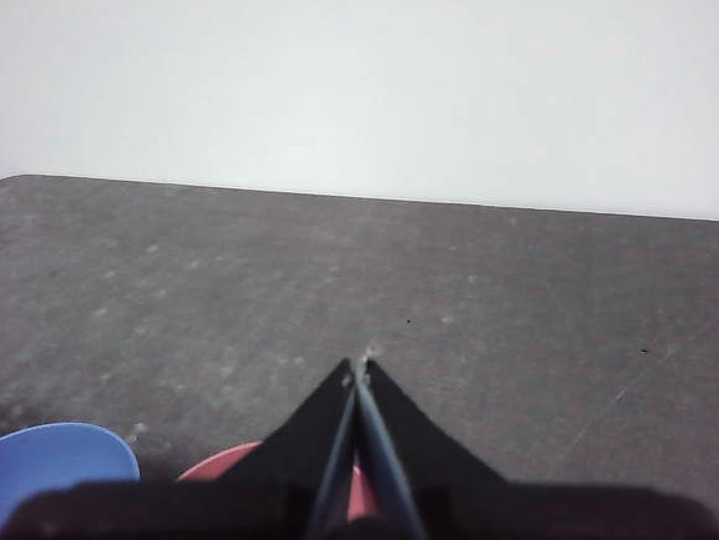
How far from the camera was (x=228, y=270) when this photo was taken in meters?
0.693

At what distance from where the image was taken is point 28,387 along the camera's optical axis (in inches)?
21.01

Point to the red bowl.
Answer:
(213, 468)

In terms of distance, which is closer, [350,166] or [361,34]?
[361,34]

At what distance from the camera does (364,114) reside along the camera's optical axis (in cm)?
79.3

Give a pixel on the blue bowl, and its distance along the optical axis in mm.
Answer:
(36, 478), 403 mm

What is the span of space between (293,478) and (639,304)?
0.597 metres

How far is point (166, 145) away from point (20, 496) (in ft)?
2.036

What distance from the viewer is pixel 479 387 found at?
507 millimetres

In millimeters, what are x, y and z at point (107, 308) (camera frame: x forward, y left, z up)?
(637, 284, -44)

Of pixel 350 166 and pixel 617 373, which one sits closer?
pixel 617 373

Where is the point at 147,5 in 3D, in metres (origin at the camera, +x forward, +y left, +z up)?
(0.789, 0.298, 0.372)

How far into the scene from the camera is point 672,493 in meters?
0.408

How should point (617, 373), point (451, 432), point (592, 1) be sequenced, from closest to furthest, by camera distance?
point (451, 432) < point (617, 373) < point (592, 1)

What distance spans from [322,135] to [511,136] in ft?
0.883

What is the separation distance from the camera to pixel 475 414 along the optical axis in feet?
1.576

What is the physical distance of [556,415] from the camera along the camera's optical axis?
47.4 cm

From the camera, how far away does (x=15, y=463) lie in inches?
15.55

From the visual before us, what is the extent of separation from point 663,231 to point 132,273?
67.2 cm
